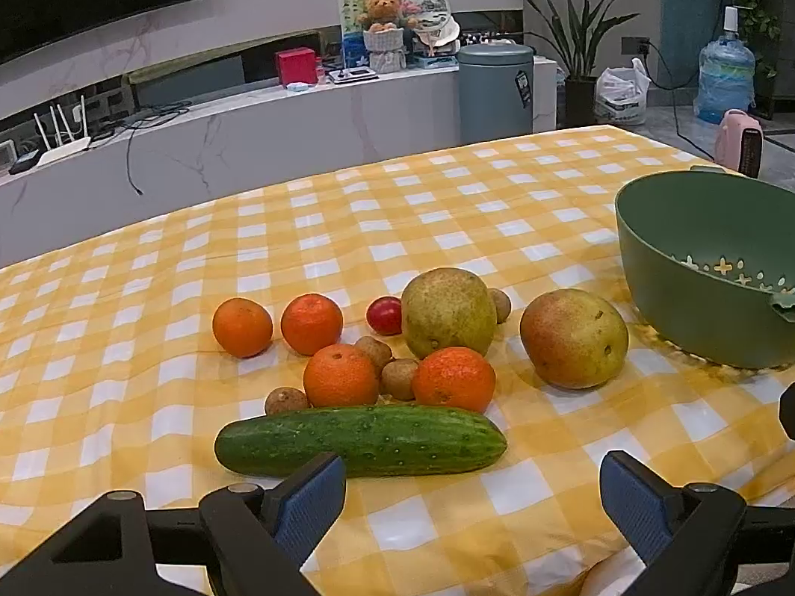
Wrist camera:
Turn the image a quarter turn anticlockwise: which of the cucumber or the yellow-green fruit at <446, 304> is then nearer the right-hand edge?
=> the cucumber
Trimming the image from the bottom edge upward, which of the small red fruit at <384, 314> or the cucumber stays visible longer?
=> the small red fruit
